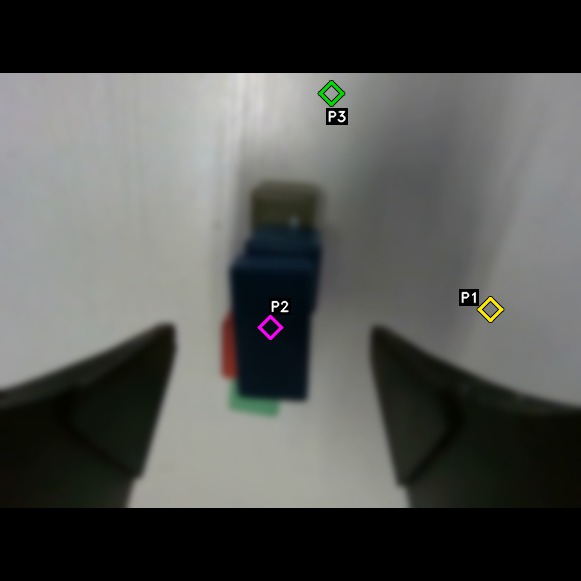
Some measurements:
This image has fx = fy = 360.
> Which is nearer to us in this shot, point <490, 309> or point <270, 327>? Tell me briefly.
For point <490, 309> versus point <270, 327>, closer to the camera is point <270, 327>.
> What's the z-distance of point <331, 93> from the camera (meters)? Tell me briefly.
From the viewpoint of this photo, point <331, 93> is 0.164 m away.
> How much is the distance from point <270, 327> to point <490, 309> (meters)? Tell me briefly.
A string stretched from point <270, 327> to point <490, 309> would measure 0.141 m.
